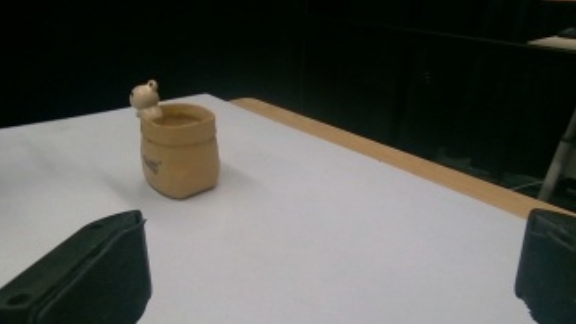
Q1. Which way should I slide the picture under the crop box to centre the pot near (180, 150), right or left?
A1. right

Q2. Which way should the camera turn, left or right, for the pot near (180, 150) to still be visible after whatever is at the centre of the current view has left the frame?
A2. left

